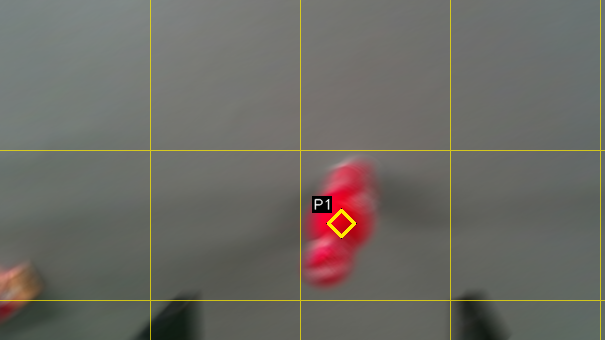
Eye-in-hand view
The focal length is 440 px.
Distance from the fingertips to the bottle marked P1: 0.181m.
